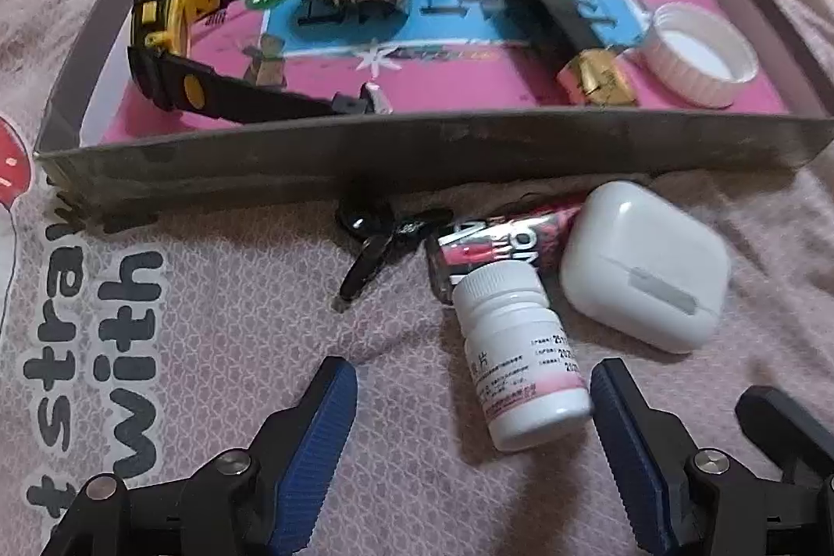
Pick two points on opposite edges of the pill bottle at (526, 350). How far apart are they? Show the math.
Actual span ≈ 2.5 cm
Edge pixels: (471, 369), (566, 337)
Span in the image = √((566 - 471)² + (369 - 337)²) = 100 px
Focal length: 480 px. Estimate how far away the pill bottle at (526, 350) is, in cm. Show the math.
Depth = focal length · actual span / span in the image = 480 · 2.5 / 100 = 12.0 cm
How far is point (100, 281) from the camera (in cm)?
11.6
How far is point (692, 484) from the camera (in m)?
0.071
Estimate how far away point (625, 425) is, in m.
0.091
